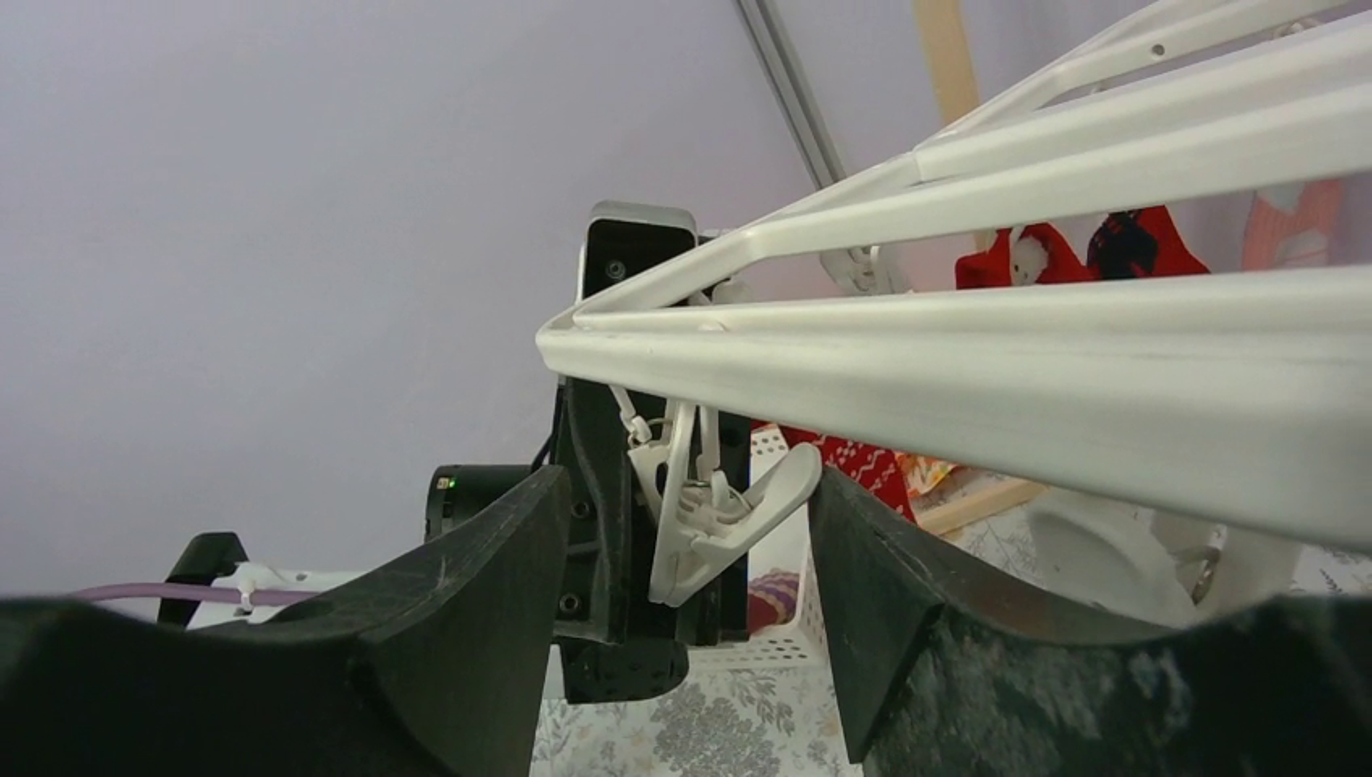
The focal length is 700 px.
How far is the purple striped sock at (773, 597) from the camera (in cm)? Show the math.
Real size ≈ 4.9 cm
Edge pixels: (773, 570), (773, 624)
Size in the image = 624 - 570 = 54 px
Depth = focal length × real size / size in the image = 700 × 4.9 / 54 = 63.5 cm
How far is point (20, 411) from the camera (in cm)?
60.3
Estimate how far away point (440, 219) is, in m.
0.689
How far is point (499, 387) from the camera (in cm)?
77.1
